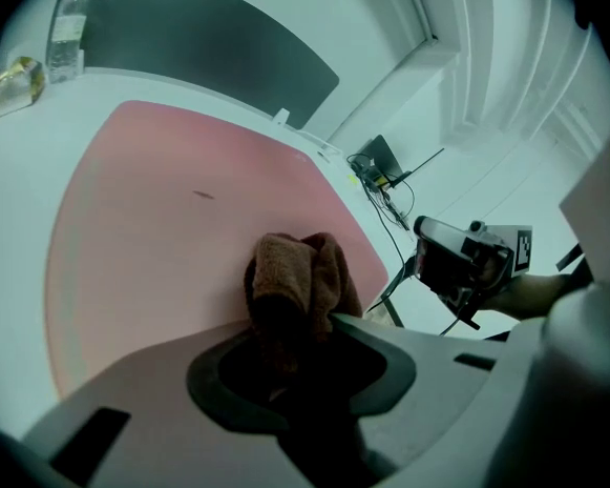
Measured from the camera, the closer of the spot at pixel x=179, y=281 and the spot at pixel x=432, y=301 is the spot at pixel x=179, y=281.
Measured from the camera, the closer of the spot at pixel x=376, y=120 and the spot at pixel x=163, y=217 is the spot at pixel x=163, y=217.
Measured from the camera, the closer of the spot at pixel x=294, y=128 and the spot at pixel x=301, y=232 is the spot at pixel x=301, y=232.
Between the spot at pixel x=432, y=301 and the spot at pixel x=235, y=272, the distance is 209.8 cm.
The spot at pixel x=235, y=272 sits 11.7 cm from the camera.
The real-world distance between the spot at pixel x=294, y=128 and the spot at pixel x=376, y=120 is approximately 57.4 cm.
